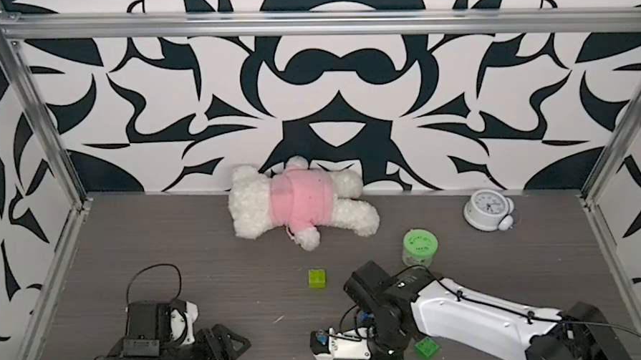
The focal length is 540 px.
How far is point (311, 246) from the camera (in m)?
1.12
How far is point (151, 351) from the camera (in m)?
0.75
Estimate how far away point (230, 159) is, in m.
1.20
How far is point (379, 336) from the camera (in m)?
0.80
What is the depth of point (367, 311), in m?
0.79
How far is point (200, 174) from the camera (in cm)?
123.0
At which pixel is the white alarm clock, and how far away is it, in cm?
(485, 209), 115.9 cm
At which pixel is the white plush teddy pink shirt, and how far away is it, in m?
(302, 200), 1.096 m
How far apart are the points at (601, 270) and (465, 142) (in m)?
0.39
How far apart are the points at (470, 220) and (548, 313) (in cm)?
62.4
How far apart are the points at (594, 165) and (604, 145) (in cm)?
5.6
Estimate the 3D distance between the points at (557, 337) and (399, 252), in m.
0.57
